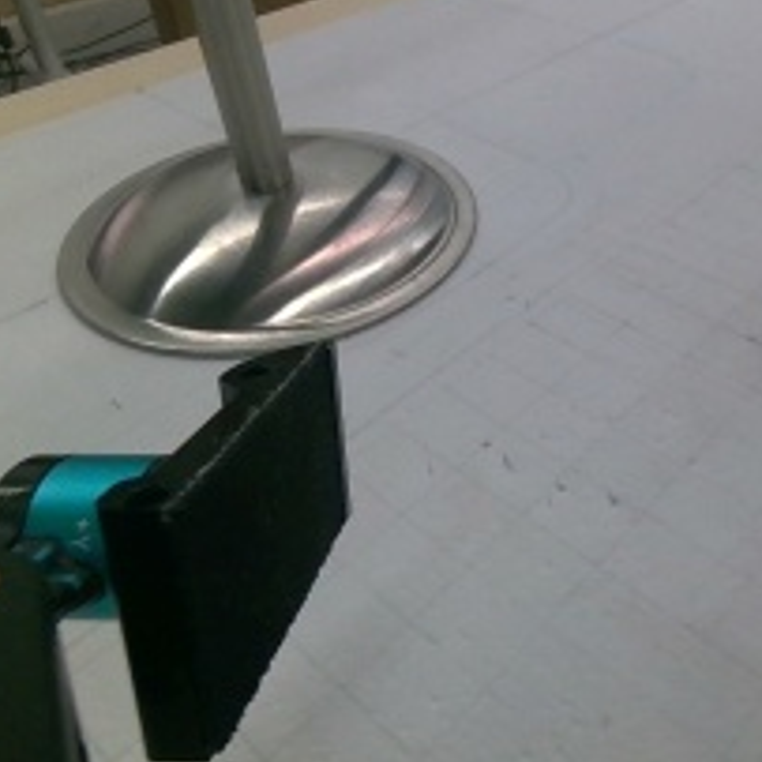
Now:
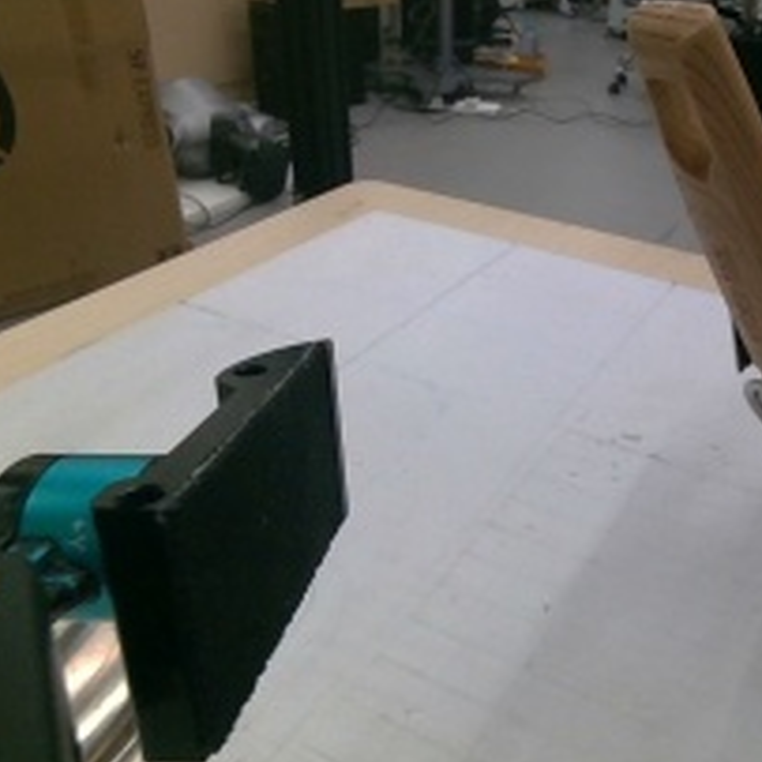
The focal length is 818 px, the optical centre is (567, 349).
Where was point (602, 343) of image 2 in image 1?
out of view
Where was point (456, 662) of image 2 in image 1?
[707, 259]
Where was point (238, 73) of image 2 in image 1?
out of view
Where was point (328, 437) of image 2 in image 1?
on the gripper
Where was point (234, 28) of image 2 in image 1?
out of view
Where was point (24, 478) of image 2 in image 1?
on the gripper
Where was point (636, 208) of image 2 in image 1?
out of view
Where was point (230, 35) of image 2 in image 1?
out of view
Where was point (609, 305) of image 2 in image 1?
out of view
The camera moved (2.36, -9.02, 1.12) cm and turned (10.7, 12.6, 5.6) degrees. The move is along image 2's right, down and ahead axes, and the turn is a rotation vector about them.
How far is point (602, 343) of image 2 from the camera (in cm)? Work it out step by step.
Same point in image 1: out of view, so can't triangulate
Depth ≈ 49.8 cm
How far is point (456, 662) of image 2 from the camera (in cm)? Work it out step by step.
Same point in image 1: (707, 259)
Lens distortion: small
Without the rotation = (707, 259) rotated by (-10.7, -12.6, -5.6) degrees = (523, 409)
Disparity in y = 409 - 662 = -253 px
Pixels from centre = 409 - 349 = 60 px
Depth = (focal length * move down - pixels from centre * move ahead) / disparity = (818 * (-9.02) - 60 * 1.12) / (-253) = (-7378.36 - 67.2) / (-253) = -7445.56 / (-253) = 29.4 cm
